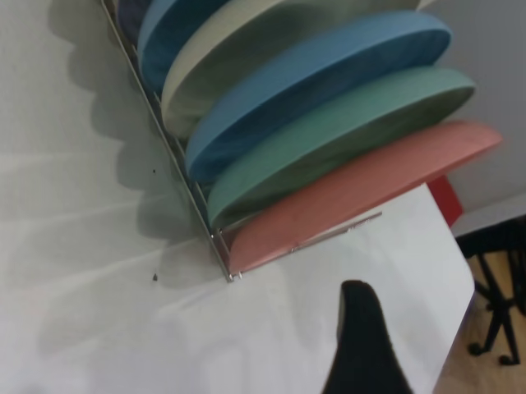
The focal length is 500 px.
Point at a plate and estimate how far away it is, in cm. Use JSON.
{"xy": [409, 100], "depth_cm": 24.8}
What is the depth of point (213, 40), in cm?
26.7
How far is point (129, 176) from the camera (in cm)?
33.5
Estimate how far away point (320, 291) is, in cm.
44.0
